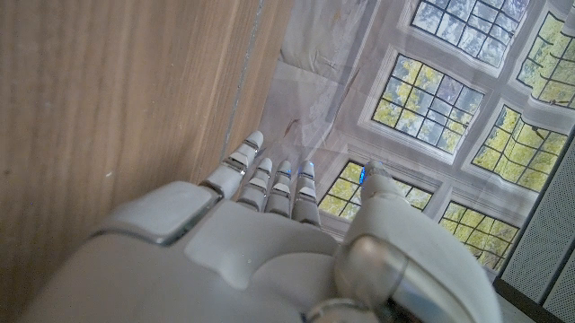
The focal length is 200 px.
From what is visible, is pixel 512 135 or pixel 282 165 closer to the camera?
pixel 282 165

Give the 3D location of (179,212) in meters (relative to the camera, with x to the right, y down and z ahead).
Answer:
(-0.038, 0.014, 0.068)

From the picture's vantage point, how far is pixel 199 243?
0.197 ft

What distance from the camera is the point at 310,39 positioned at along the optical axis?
1.688 feet

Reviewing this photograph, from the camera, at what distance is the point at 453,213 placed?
1.998 feet

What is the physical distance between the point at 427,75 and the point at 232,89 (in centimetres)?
51.3

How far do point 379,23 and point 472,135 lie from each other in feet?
1.255

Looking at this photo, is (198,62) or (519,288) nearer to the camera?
(198,62)

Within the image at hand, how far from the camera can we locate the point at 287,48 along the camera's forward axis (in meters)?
0.523

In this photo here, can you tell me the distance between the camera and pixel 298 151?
1.807 feet

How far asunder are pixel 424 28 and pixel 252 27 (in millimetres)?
467

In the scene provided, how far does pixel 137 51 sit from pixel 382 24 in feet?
1.860

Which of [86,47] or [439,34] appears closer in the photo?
[86,47]

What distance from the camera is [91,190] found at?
107 mm

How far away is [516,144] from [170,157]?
2.884 ft

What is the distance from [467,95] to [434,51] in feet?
0.479

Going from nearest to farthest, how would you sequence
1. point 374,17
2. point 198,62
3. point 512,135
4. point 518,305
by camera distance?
1. point 198,62
2. point 374,17
3. point 512,135
4. point 518,305

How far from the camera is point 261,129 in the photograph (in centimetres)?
54.9

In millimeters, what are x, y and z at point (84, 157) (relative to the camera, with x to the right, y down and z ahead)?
(-101, -5, 98)

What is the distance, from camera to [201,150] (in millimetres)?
229

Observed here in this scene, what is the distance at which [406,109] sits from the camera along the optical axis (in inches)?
20.90

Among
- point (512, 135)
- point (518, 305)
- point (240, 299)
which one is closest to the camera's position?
point (240, 299)

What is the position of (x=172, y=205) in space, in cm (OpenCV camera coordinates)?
(-4.1, 1.2, 6.9)
